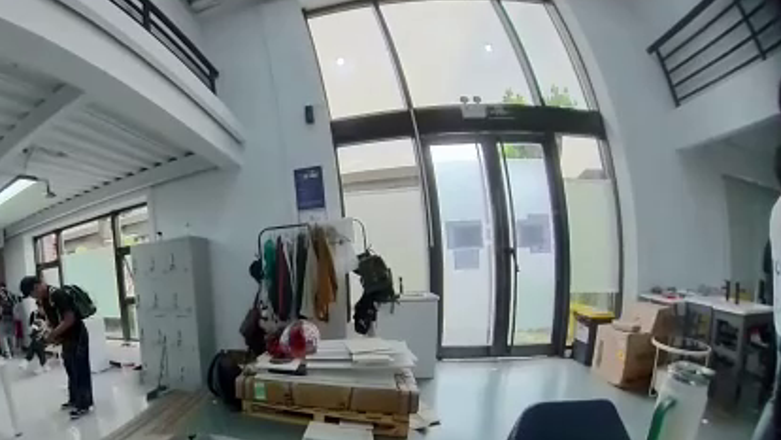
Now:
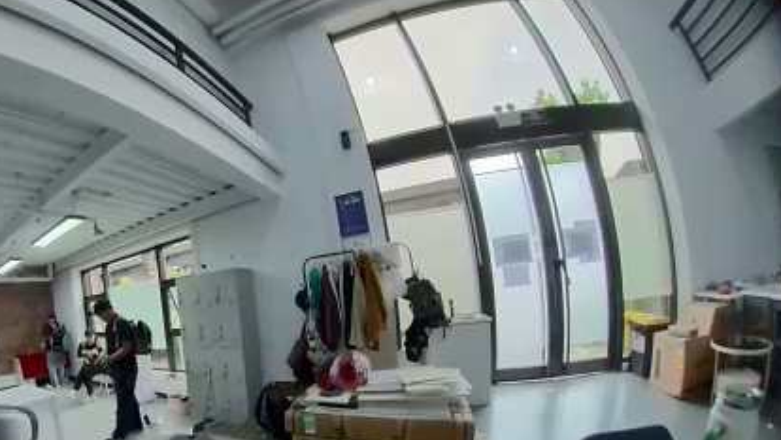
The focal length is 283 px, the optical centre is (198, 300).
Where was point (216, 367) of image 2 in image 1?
[169, 335]
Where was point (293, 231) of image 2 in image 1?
[250, 202]
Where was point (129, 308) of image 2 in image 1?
[82, 276]
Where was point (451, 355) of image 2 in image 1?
[398, 329]
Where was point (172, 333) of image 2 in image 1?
[126, 301]
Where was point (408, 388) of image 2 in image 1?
[355, 357]
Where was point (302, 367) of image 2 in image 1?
[254, 335]
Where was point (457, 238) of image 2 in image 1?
[411, 220]
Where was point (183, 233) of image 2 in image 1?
[140, 199]
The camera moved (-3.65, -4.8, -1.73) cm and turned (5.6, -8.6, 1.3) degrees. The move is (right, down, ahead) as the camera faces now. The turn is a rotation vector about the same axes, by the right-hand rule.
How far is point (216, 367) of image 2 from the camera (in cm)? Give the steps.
Match in image 1: (169, 335)
Lens distortion: small
Without the rotation = (169, 335) rotated by (-5.6, 8.6, -1.3) degrees = (213, 364)
Shift in x = 213 - 216 = -3 px, too small to triangulate
Depth ≈ 331.7 cm
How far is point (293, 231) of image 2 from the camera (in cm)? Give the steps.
Match in image 1: (250, 202)
Lens distortion: small
Without the rotation = (250, 202) rotated by (-5.6, 8.6, -1.3) degrees = (291, 227)
Shift in y = 227 - 231 = -4 px, too small to triangulate
Depth ≈ 311.6 cm
